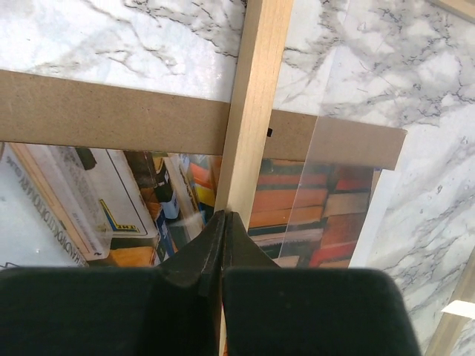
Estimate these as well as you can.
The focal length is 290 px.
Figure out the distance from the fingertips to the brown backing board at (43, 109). 9.3 cm
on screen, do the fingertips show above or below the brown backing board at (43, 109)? below
